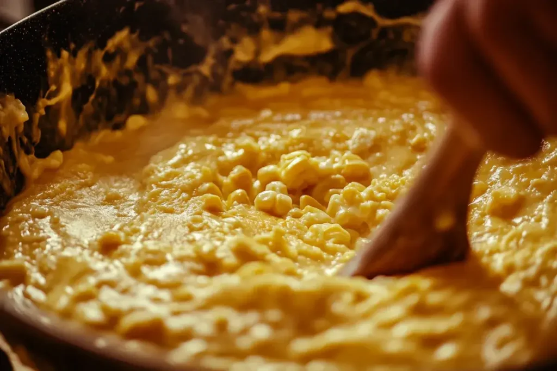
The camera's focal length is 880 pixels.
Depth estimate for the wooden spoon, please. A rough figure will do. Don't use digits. thirty-eight centimetres
